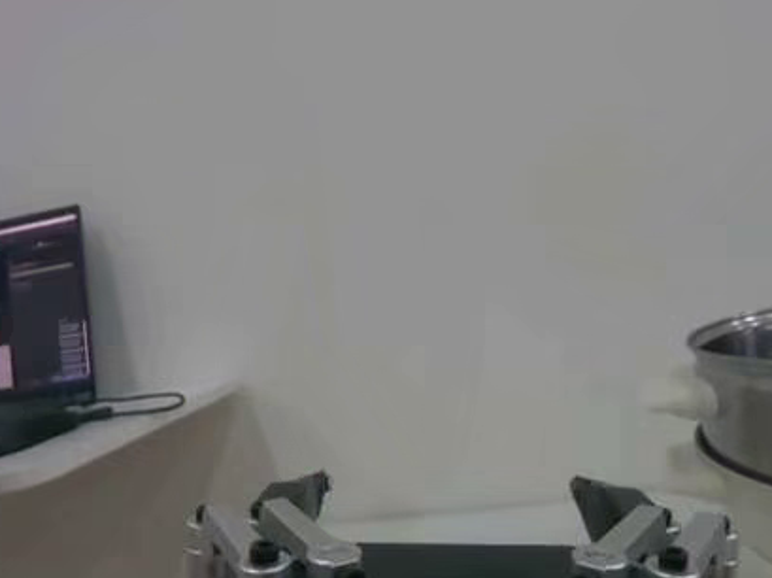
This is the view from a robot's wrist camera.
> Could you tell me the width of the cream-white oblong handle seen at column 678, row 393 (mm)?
I'd estimate 48 mm.
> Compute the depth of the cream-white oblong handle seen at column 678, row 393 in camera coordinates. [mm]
It's roughly 419 mm from the lens.
